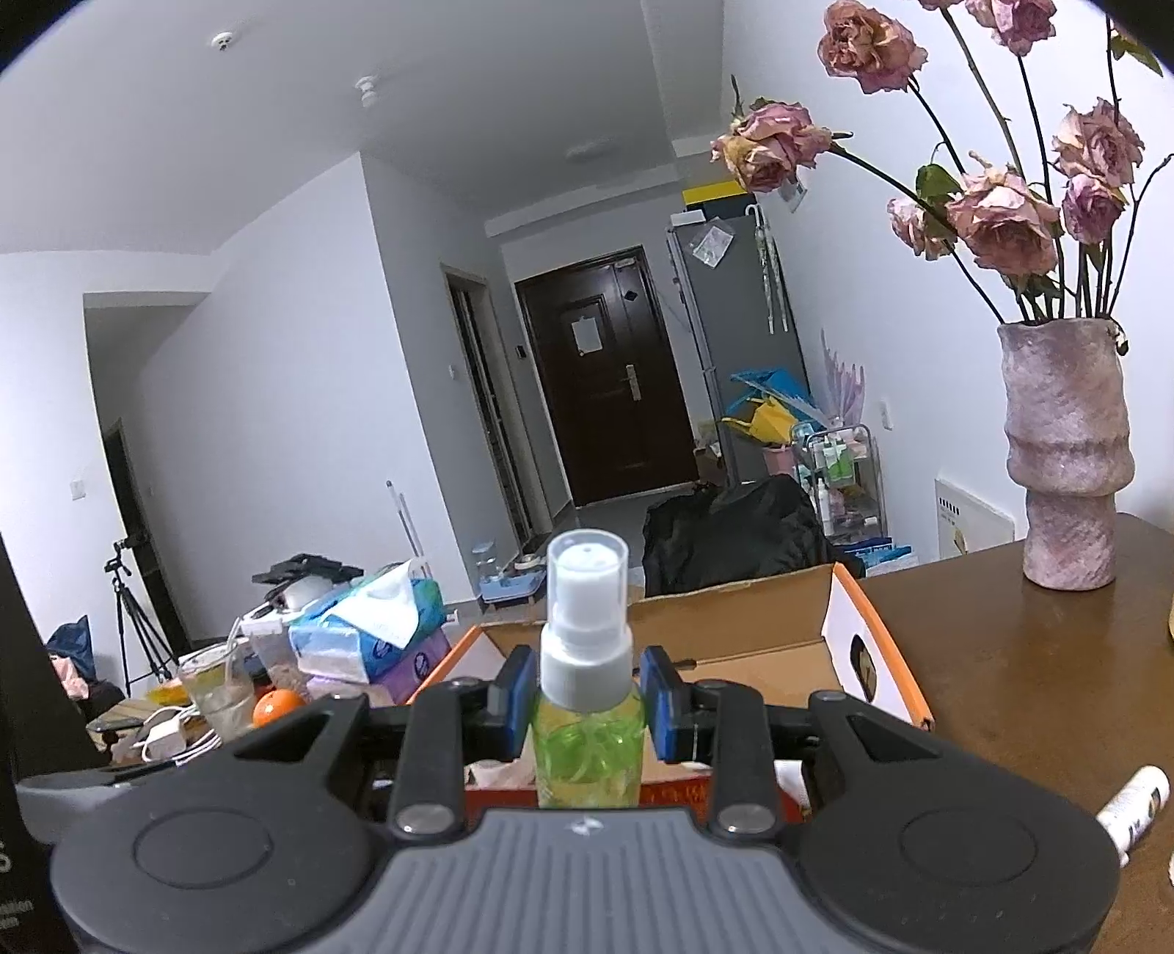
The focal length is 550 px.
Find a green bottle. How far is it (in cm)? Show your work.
Position in the image: (588, 713)
Opposite edges: (539, 669), (631, 669)
Apparent size = 631 − 539 = 92 px
True size ≈ 2.0 cm
Distance from the camera = focal length × true size ÷ apparent size = 550 × 2.0 ÷ 92 = 12.0 cm
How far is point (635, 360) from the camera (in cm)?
454.3
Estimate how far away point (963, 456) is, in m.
1.06
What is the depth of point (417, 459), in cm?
274.2
